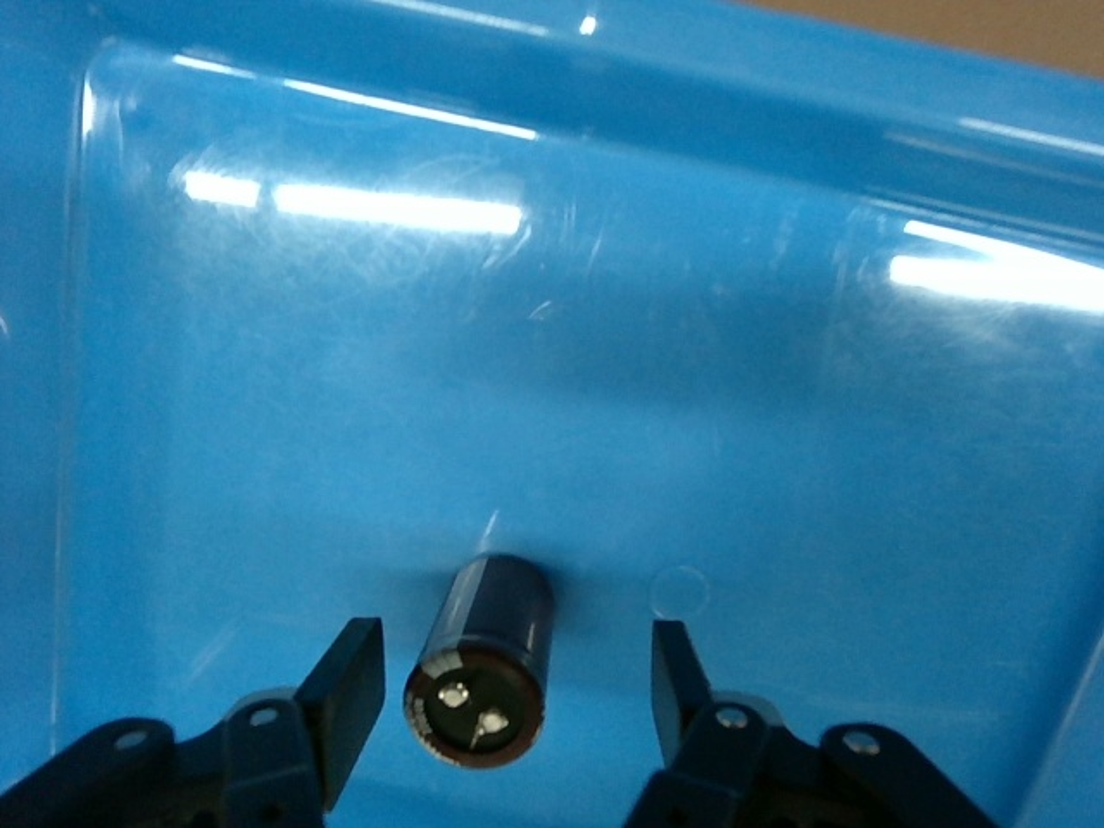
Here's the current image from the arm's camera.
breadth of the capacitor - 0.028 m
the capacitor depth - 0.140 m
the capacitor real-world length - 0.051 m
